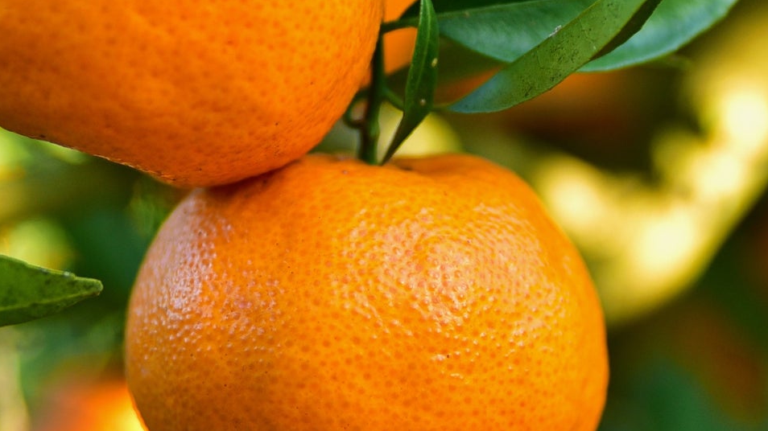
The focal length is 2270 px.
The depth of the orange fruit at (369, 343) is 27.0 cm.
